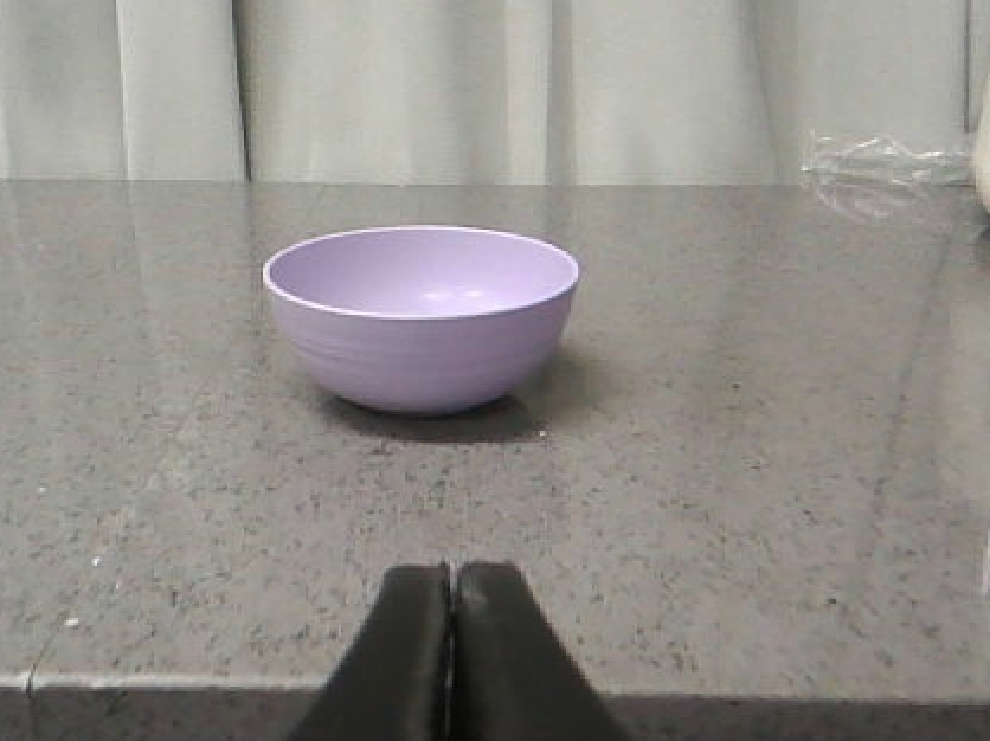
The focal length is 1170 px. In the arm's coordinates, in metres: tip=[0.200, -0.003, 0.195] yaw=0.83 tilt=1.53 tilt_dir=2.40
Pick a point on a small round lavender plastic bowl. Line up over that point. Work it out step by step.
Small round lavender plastic bowl: pixel (406, 318)
Where the gripper would land: below the image
Gap right in the image: about -0.013 m
Gap up in the image: about 0.308 m
Image right, in the arm's axes = (cos(yaw), sin(yaw)) = (cos(0.83), sin(0.83)) = (0.675, 0.738)
Image up, in the arm's axes = (-sin(yaw), cos(yaw)) = (-0.738, 0.675)
Move = gap right * image right + gap up * image up = -0.013 * (0.675, 0.738) + 0.308 * (-0.738, 0.675) = (-0.236, 0.198) m
Target = tip + move = (0.200, -0.003) + (-0.236, 0.198) = (-0.036, 0.195) m
Length of the move = sqrt((-0.236)^2 + 0.198^2) = 0.308 m
Lined up before the move (within 0.02 m)? 0.308 >= 0.02, so no
